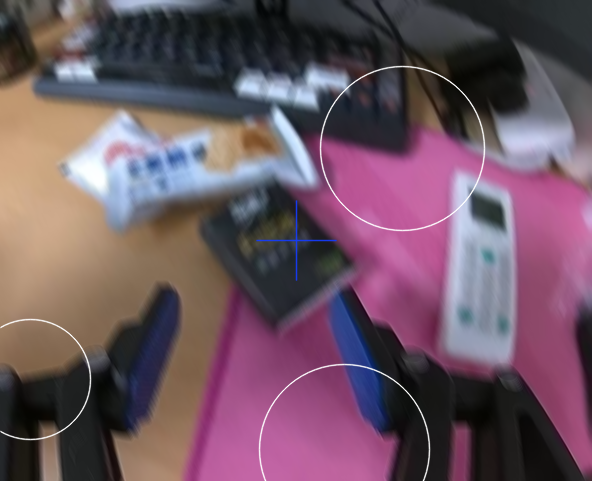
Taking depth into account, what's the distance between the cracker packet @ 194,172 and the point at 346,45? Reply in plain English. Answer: Measured point to point, the cracker packet @ 194,172 and the point at 346,45 are 16.0 centimeters apart.
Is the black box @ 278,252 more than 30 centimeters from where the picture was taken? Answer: No.
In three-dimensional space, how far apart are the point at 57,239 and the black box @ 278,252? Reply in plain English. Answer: A string stretched from the point at 57,239 to the black box @ 278,252 would measure 13.1 centimeters.
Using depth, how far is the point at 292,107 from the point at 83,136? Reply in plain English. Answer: The Euclidean distance from the point at 292,107 to the point at 83,136 measures 15.2 centimeters.
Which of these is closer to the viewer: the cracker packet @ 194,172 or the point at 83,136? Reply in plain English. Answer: Of the cracker packet @ 194,172 and the point at 83,136, nearest the camera position is the cracker packet @ 194,172.
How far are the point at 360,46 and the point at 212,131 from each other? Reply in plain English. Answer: The direct distance between the point at 360,46 and the point at 212,131 works out to 14.2 centimeters.
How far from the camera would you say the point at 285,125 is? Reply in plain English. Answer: Seen from the camera, the point at 285,125 lies at a depth of 19.2 centimeters.
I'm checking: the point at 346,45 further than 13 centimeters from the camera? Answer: Yes.
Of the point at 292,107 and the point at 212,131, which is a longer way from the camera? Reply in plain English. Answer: Of the point at 292,107 and the point at 212,131, the one farther from the camera is the point at 292,107.
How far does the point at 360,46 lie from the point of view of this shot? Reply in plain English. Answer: The point at 360,46 appears at a camera distance of 22.8 centimeters.
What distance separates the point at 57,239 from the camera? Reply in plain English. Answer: Along the camera's viewing axis, the point at 57,239 is 16.2 centimeters out.
